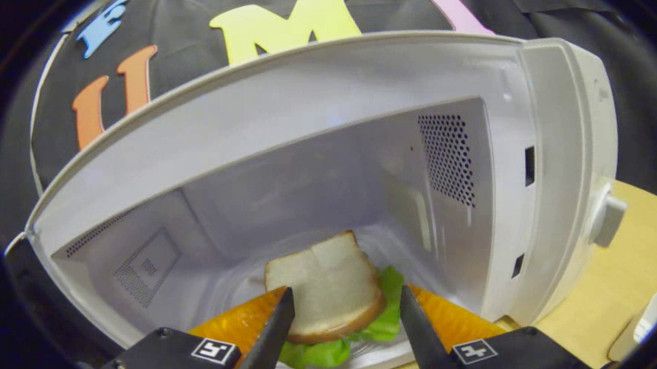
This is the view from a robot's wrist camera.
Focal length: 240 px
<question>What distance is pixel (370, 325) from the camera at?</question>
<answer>14.6 centimeters</answer>
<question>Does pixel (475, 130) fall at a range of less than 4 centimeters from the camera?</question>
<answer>No</answer>
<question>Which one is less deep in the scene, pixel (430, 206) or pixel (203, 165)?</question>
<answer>Pixel (203, 165)</answer>
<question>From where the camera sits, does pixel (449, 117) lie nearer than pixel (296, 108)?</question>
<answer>No</answer>
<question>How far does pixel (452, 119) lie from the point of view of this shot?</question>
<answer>11.0 centimeters</answer>
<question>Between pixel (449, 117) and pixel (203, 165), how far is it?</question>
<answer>12.0 centimeters</answer>
